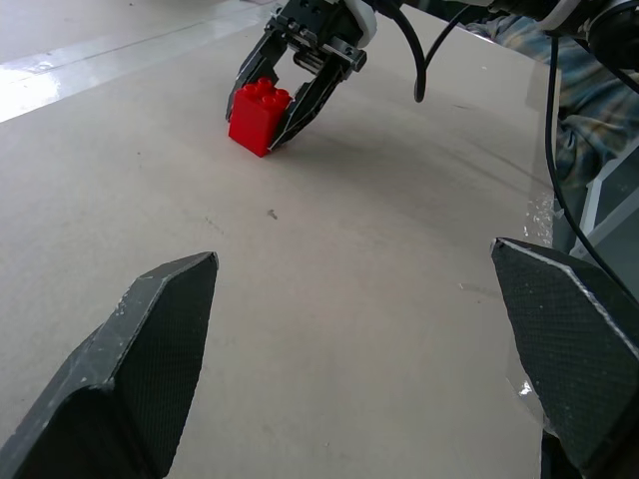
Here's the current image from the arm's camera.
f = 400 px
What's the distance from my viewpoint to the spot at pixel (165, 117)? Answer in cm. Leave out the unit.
29.4
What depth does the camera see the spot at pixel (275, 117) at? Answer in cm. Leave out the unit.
26.8
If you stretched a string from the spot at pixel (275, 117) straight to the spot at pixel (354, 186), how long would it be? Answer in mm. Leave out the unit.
74
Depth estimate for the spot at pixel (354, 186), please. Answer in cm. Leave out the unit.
28.5
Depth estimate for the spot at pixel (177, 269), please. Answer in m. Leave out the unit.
0.080
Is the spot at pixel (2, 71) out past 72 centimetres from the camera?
Nope
